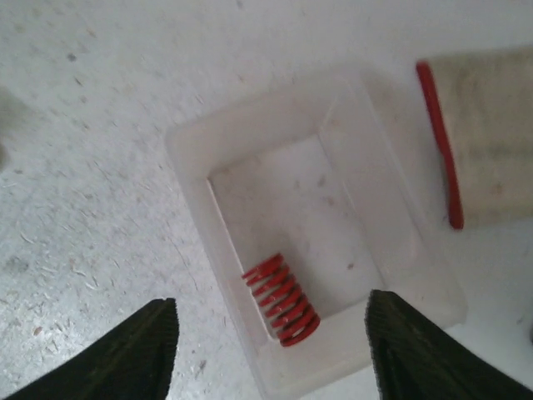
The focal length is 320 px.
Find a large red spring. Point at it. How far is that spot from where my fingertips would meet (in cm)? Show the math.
Where the fingertips would meet: pixel (267, 310), depth ~ 9.6 cm
Large red spring: pixel (278, 293), depth ~ 19.8 cm
Ahead = object depth - fingertip depth = 19.8 - 9.6 = 10.2 cm
Right of the fingertips ~ 0.8 cm
Down from the fingertips ~ 2.5 cm
Straight-line distance = sqrt(ahead**2 + right**2 + down**2) = sqrt(10.2**2 + 0.8**2 + 2.5**2) = 10.5 cm
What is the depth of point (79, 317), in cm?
21.3
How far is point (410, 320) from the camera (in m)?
0.070
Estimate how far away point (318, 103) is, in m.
0.243
